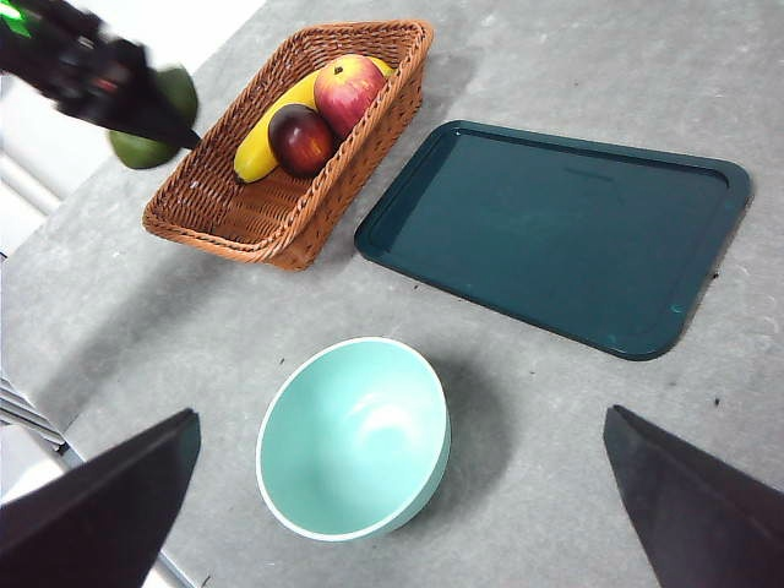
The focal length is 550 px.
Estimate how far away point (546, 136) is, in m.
0.46
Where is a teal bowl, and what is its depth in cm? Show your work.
Position in the image: (352, 447)
Edge pixels: (257, 458), (449, 420)
Size in pixels = sqrt((449 - 257)^2 + (458 - 420)^2) = 196 px
Real size ≈ 11.9 cm
Distance = focal length * real size / size in pixels = 550 * 11.9 / 196 = 33.4 cm
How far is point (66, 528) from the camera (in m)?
0.08
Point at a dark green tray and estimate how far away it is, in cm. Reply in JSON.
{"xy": [592, 241], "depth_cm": 39.0}
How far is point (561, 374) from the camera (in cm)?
34.8
